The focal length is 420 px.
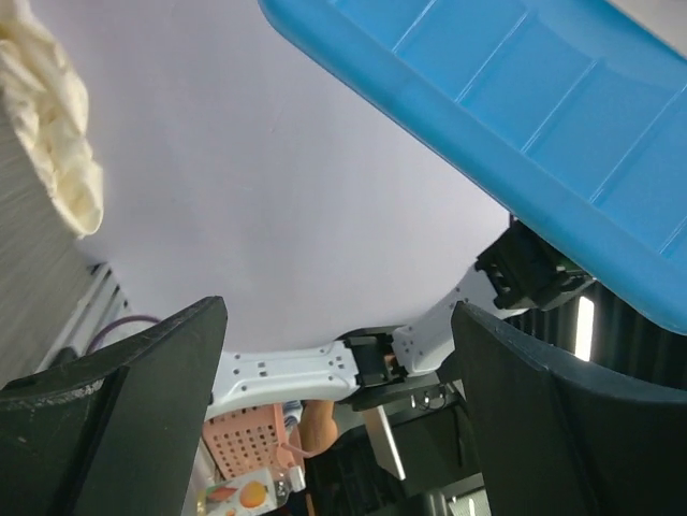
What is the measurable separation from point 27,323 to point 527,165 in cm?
47.9

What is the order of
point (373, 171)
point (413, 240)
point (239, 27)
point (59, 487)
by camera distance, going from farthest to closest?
point (413, 240) > point (373, 171) > point (239, 27) > point (59, 487)

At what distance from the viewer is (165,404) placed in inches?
3.95

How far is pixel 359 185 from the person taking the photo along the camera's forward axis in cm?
71.6

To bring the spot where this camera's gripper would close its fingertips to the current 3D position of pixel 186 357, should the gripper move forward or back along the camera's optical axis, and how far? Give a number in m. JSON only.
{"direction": "back", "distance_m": 0.037}

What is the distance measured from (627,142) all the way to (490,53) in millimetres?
82

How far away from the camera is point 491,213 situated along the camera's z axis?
815mm

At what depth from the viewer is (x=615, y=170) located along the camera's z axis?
206mm

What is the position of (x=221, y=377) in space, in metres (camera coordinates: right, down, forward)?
(-0.121, 0.117, 0.418)

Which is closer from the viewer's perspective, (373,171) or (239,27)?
(239,27)

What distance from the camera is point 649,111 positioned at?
21.0 cm

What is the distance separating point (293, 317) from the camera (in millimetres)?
788

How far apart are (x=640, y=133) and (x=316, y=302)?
62.9 cm

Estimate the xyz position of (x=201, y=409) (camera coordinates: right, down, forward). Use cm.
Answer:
(-4.3, 4.5, 12.5)

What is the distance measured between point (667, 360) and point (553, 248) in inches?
93.85

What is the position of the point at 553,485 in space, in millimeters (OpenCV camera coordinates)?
(40, 43, 79)

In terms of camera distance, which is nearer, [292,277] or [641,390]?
[641,390]

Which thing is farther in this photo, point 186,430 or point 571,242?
point 571,242

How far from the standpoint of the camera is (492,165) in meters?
0.202

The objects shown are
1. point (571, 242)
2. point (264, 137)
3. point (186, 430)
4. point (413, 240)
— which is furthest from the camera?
point (413, 240)

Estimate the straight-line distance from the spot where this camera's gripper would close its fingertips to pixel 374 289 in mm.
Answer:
663

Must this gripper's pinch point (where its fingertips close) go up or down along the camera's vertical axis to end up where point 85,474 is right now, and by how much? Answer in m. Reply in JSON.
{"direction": "down", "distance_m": 0.019}

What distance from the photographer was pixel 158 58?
1.867ft

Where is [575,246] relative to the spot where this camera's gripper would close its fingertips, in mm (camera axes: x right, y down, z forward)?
(117, -23, 56)

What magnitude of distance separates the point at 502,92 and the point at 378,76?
2.44 inches

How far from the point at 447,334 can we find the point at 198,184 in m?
0.432

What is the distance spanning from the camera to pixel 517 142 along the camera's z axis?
0.203m
